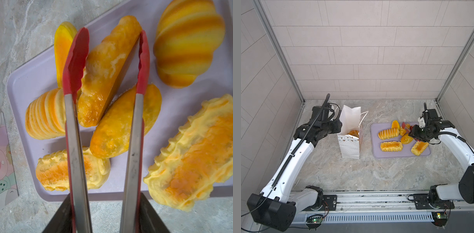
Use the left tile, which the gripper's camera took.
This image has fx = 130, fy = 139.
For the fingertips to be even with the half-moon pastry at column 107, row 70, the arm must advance 8.6 cm.
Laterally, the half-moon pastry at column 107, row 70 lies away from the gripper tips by 0.4 cm to the right.
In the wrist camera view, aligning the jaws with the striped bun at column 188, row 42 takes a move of 8.5 cm to the right and 9.9 cm up.
